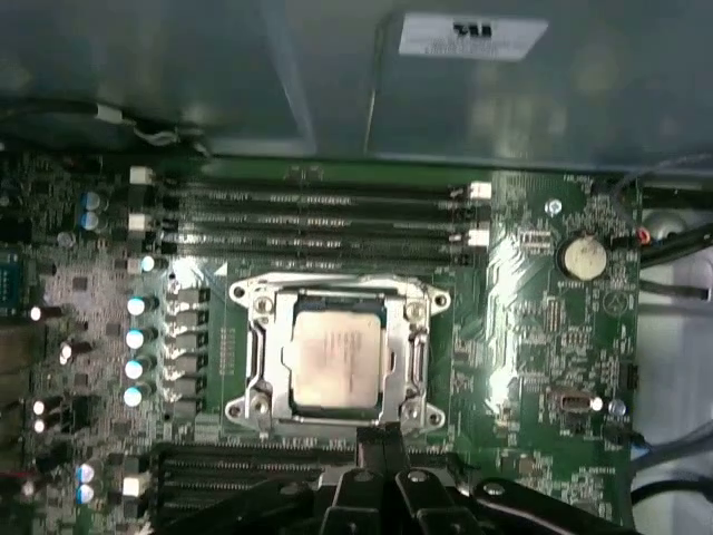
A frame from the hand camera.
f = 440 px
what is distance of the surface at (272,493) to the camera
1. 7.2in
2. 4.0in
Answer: 2
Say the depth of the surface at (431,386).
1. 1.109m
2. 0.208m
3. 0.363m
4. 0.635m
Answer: 2
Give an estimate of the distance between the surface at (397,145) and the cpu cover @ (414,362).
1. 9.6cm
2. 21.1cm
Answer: 1
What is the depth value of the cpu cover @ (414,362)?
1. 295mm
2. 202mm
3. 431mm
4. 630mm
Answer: 2
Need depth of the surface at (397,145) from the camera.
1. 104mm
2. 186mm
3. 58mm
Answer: 2
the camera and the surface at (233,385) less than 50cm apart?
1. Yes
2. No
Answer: 1
